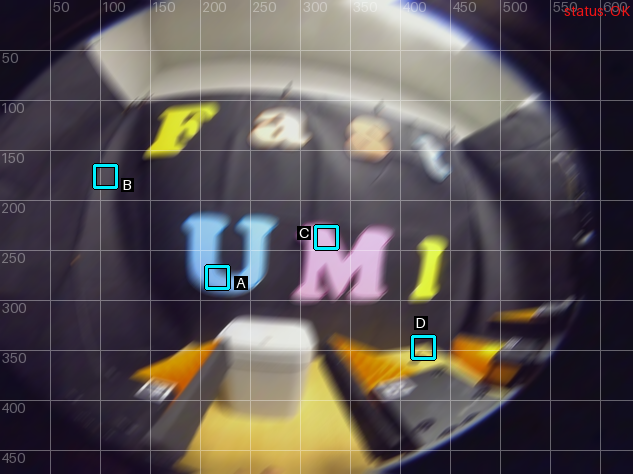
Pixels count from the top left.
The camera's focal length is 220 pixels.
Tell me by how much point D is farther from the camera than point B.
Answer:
The camera's distance to point D is greater than its distance to point B by 14 inches.
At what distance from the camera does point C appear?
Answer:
The range from the camera to point C is 30 inches.
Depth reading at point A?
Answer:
From the lens, point A is about 27 inches away.
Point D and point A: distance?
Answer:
The vector from point D to point A has a length of 42 inches.
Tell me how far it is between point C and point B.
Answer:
Point C and point B sit about 38 inches from each other.
